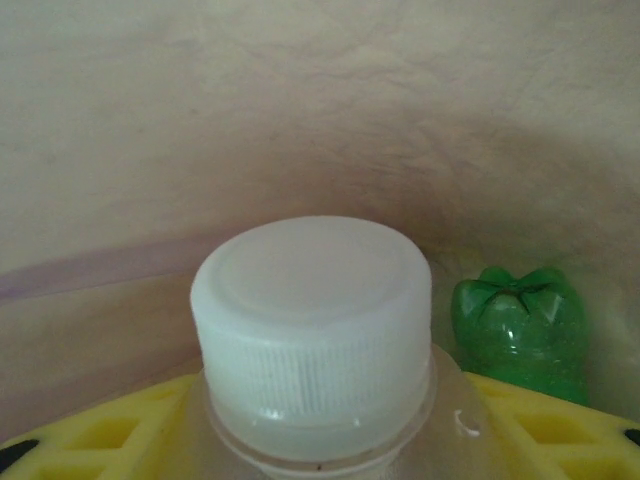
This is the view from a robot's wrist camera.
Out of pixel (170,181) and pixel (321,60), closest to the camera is pixel (321,60).
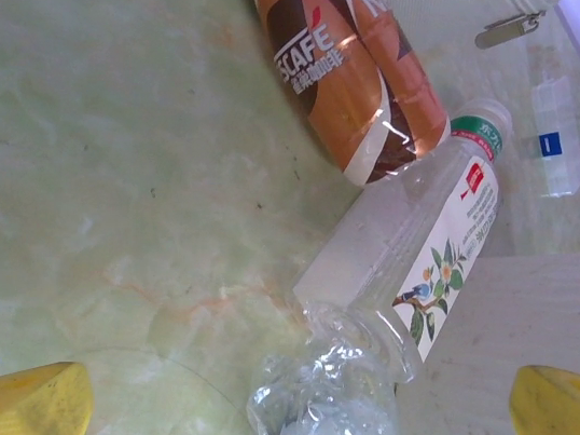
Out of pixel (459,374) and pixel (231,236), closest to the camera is pixel (231,236).
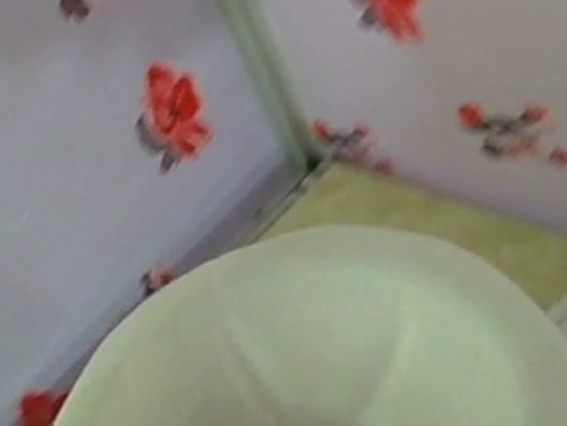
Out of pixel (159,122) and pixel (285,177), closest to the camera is pixel (159,122).
